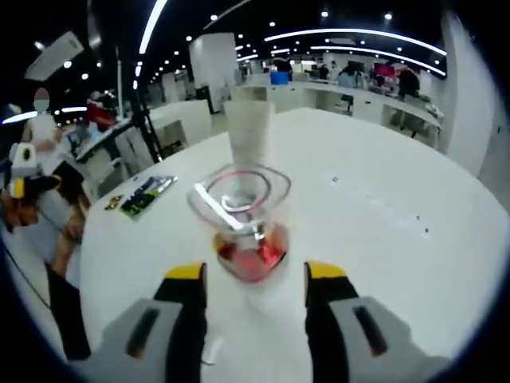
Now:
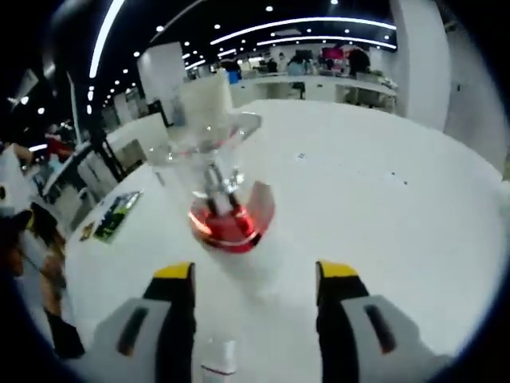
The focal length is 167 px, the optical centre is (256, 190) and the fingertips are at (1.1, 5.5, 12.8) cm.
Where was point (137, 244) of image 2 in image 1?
[161, 230]
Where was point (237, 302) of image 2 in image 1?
[239, 309]
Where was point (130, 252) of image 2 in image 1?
[153, 235]
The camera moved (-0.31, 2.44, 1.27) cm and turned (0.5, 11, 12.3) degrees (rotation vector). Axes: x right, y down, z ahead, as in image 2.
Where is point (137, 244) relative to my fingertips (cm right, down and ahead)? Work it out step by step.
Same point in image 1: (161, 230)
Lens distortion: too large to triangulate
Depth by eye ≈ 22.2 cm
Right of the camera ≈ -20.4 cm
Down from the camera ≈ 9.3 cm
Offset = (right, down, depth) - fingertips = (-20.4, 9.3, 22.2) - (1.1, 5.5, 12.8) = (-21.5, 3.8, 9.4) cm
If I closed now, would that point be between the fingertips? no
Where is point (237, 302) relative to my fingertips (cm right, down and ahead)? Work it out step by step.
Same point in image 1: (239, 309)
Lens distortion: too large to triangulate
Depth by eye ≈ 14.7 cm
Right of the camera ≈ -2.0 cm
Down from the camera ≈ 11.8 cm
Offset = (right, down, depth) - fingertips = (-2.0, 11.8, 14.7) - (1.1, 5.5, 12.8) = (-3.1, 6.3, 1.9) cm
If I closed now, would that point be between the fingertips? no
